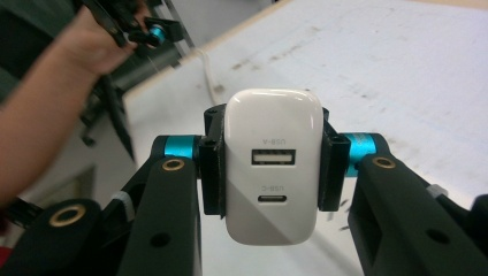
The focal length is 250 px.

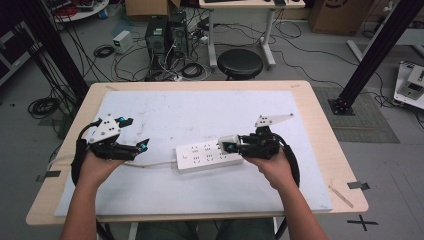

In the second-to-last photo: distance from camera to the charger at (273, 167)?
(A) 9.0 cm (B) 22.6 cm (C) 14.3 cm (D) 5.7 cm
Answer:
(A)
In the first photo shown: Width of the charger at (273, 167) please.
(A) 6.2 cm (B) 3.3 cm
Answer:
(B)
